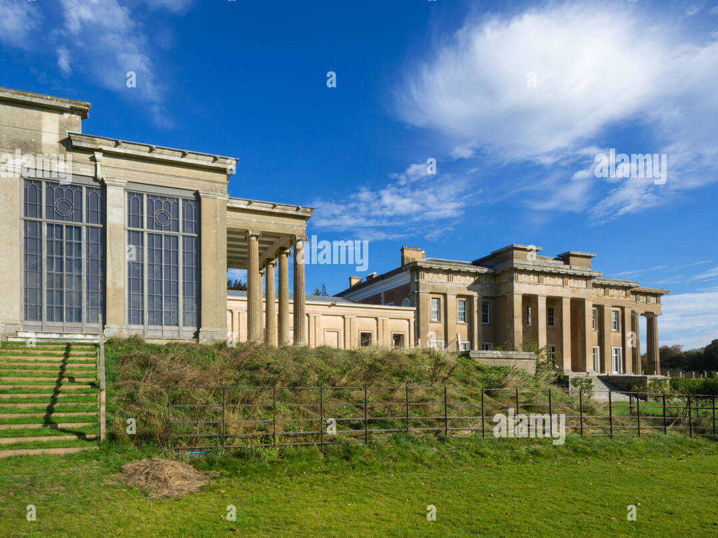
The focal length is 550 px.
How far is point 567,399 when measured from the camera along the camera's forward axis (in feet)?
71.1

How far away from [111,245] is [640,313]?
2116 inches

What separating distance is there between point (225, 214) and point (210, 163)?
232cm

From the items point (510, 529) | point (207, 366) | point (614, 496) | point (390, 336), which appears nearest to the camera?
point (510, 529)

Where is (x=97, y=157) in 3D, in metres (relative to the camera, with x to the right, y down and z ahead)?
(-10.43, -4.44, 21.62)

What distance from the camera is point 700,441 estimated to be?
1798 centimetres

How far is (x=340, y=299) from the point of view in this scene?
43.6 metres

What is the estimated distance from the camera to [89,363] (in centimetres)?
1707

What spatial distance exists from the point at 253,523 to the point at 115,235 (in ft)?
55.3

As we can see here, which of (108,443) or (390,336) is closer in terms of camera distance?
(108,443)

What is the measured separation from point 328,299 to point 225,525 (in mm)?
35107

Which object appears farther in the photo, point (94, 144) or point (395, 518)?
point (94, 144)

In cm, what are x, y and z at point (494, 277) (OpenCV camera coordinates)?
(1224, 82, 5069)

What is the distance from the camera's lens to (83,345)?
1891cm

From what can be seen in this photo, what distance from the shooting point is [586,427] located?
18.1 meters

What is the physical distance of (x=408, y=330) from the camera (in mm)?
44217

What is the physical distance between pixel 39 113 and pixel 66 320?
8.19 meters

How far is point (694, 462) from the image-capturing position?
597 inches

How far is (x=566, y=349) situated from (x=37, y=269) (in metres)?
43.0

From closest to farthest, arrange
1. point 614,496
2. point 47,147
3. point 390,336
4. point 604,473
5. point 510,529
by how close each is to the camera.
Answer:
point 510,529
point 614,496
point 604,473
point 47,147
point 390,336

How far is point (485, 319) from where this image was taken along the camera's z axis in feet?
164

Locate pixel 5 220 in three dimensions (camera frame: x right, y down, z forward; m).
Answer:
(-13.18, -1.81, 19.94)

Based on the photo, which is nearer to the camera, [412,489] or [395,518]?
[395,518]
